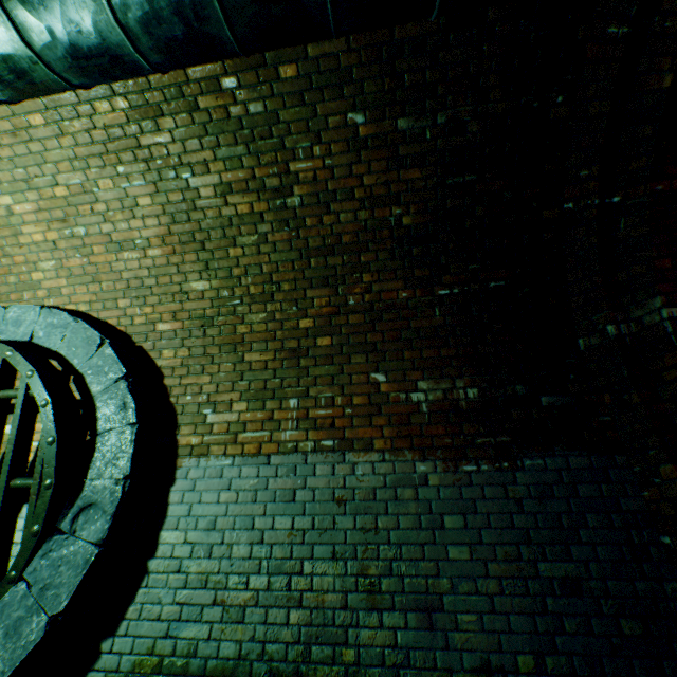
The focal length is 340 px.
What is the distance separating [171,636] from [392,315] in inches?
114

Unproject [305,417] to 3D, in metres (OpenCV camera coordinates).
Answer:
(-0.29, 0.68, 2.91)

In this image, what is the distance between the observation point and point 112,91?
8.80 feet

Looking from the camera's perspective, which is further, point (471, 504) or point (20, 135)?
point (20, 135)

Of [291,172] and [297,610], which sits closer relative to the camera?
[297,610]

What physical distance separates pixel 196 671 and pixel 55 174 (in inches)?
164

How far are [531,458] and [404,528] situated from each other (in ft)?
3.51

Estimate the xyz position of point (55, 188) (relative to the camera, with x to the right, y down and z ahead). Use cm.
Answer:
(-267, -141, 320)

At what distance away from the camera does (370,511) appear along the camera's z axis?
251 centimetres

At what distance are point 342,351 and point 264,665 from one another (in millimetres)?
2239

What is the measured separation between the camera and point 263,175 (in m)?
3.00

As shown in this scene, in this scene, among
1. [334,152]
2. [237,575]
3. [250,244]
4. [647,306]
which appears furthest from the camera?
[250,244]

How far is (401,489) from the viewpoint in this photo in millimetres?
2545

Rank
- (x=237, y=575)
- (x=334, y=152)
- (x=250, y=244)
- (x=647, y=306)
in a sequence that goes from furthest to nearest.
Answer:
1. (x=250, y=244)
2. (x=334, y=152)
3. (x=237, y=575)
4. (x=647, y=306)

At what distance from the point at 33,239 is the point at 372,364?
3649 mm

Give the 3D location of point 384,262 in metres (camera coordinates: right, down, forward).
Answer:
(0.42, -0.69, 3.10)

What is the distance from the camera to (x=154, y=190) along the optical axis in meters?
3.13

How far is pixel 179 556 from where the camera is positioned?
2566mm

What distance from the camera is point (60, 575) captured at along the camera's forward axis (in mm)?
2357

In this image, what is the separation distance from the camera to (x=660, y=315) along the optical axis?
7.07 feet

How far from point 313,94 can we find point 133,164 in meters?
1.72

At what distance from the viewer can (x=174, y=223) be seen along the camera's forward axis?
128 inches

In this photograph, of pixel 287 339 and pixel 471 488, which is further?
pixel 287 339
